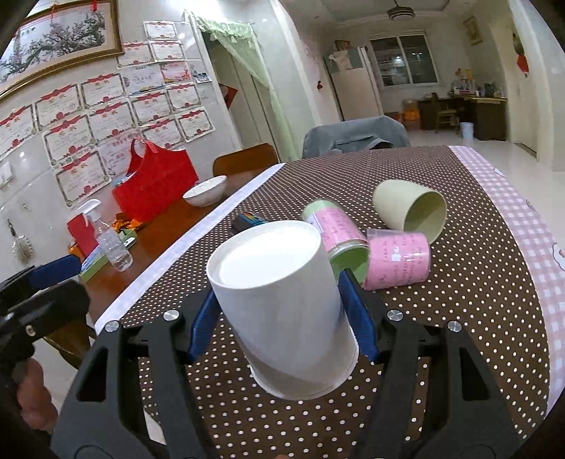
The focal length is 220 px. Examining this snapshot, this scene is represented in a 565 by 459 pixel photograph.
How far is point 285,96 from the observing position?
215.6 centimetres

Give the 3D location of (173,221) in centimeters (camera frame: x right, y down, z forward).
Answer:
(-37.4, 1.1, 67.5)

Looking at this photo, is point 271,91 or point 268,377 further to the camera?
point 271,91

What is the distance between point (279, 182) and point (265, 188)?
4.7 centimetres

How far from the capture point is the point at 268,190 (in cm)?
61.4

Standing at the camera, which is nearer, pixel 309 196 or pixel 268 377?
pixel 268 377

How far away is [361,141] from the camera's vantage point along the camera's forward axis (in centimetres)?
88.0

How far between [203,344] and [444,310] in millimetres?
215

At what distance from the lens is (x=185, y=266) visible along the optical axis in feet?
1.28

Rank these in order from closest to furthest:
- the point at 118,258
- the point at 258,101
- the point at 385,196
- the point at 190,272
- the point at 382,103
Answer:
the point at 385,196 < the point at 190,272 < the point at 118,258 < the point at 258,101 < the point at 382,103

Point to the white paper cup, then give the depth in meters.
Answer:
[282,307], 0.074 meters

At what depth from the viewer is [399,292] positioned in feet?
0.67

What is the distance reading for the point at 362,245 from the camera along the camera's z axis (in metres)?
0.20

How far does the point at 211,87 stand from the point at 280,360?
5.798 ft

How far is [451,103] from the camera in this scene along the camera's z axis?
2894 millimetres

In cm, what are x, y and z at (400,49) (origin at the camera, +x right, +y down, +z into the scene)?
(245.9, -354.5, 303.8)

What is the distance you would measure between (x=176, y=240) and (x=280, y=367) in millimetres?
519

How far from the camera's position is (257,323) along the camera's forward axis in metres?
0.08
